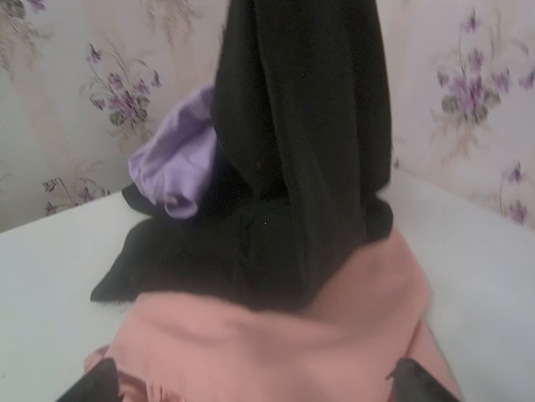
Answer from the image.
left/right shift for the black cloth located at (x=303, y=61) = 2.8 cm right.
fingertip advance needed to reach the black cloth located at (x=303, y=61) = 10.8 cm.
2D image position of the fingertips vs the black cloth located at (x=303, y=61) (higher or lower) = Lower.
